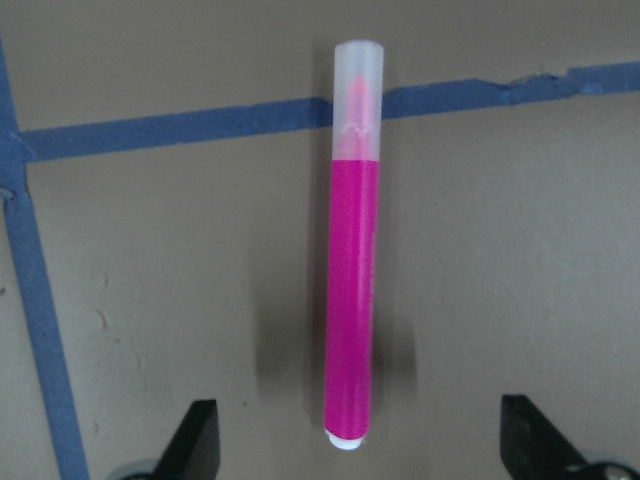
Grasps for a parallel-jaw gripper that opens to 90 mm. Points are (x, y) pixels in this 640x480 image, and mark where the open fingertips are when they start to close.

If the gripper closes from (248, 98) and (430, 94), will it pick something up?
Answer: No

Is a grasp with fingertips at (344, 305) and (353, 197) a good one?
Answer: No

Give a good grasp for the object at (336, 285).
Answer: [[294, 251], [403, 253]]

